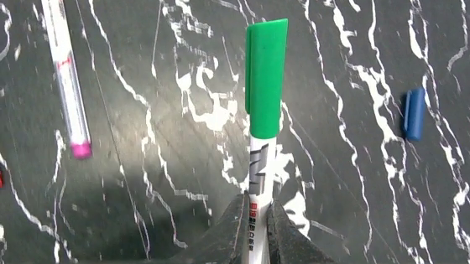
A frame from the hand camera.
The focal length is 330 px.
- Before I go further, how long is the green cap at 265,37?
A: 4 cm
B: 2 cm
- A
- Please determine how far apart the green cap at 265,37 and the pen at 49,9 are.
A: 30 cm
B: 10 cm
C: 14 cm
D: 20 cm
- C
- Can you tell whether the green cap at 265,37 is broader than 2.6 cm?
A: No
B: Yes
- A
